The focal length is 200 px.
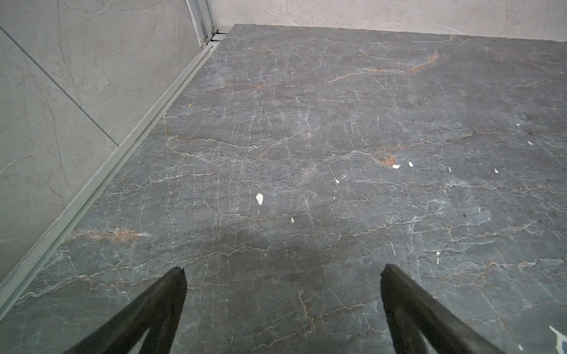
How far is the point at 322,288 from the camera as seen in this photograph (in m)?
0.136

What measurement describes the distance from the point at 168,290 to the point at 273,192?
10.7 centimetres

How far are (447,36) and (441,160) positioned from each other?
252 mm

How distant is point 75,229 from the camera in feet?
0.552

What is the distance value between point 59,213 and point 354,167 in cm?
33.3

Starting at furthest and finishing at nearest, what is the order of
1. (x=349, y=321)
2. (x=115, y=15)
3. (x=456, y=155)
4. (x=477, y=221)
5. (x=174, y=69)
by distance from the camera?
(x=174, y=69) > (x=115, y=15) > (x=456, y=155) > (x=477, y=221) > (x=349, y=321)

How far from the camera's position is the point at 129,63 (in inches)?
11.19

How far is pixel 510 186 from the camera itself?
17.0 cm

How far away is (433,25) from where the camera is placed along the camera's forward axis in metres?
0.331

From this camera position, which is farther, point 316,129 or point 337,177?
point 316,129

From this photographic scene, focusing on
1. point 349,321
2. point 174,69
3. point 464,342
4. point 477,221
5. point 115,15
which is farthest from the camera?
point 174,69

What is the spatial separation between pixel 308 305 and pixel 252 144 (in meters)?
0.143

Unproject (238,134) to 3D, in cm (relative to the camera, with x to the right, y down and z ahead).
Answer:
(-4.9, -3.5, 21.9)

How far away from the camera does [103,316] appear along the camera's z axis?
0.133m

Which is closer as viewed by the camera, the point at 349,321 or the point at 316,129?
the point at 349,321

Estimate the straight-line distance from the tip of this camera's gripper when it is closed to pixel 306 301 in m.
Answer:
0.053

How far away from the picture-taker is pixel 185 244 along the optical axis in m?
0.157

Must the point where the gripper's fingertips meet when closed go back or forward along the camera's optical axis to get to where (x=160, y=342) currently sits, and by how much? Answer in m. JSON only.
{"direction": "back", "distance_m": 0.017}

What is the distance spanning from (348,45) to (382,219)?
26.8 centimetres

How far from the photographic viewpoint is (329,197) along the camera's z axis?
0.565 ft

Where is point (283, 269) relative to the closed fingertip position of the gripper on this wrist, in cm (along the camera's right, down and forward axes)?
(0.1, 1.8, 4.9)

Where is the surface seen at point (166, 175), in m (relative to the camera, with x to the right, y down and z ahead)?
(-0.114, 0.007, 0.194)

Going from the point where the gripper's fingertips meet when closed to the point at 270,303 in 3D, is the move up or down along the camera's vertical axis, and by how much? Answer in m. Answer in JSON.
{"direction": "down", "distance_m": 0.034}

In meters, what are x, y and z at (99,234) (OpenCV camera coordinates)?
(-0.152, 0.052, 0.164)

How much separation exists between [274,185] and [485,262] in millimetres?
163

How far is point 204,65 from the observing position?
30.3cm

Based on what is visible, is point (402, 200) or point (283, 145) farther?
point (283, 145)
